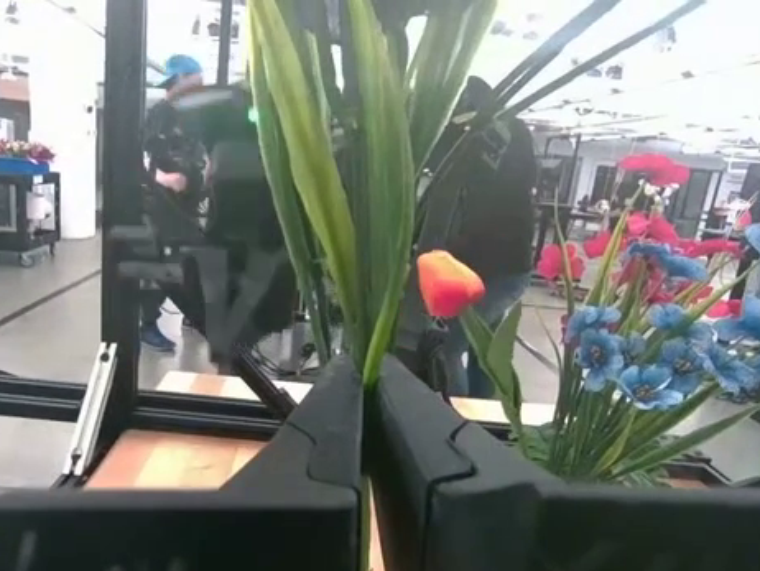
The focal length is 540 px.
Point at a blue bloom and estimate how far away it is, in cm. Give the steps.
Pixel: (601, 361)
Opposite edges: (595, 330), (604, 385)
Apparent size = √((604 − 595)² + (385 − 330)²) = 56 px
Physical size ≈ 3.3 cm
Distance = focal length × physical size ÷ apparent size = 540 × 3.3 ÷ 56 = 31.8 cm
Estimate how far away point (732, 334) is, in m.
0.287
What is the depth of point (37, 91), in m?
4.321
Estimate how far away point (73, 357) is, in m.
2.763
